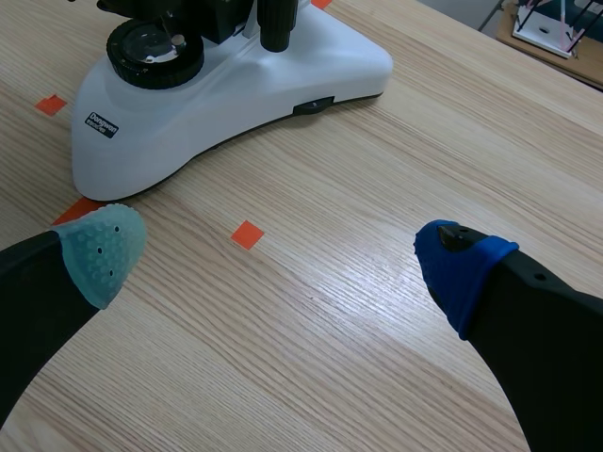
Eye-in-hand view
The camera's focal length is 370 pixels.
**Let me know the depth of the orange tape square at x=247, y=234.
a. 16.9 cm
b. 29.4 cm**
b

